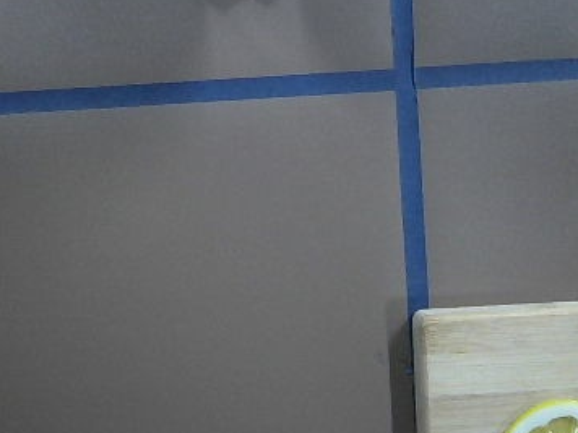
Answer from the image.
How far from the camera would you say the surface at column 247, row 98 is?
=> Approx. 341mm
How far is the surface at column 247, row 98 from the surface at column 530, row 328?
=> Approx. 161mm
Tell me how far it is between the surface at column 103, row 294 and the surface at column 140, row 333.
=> Approx. 25mm
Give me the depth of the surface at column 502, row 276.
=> Approx. 350mm
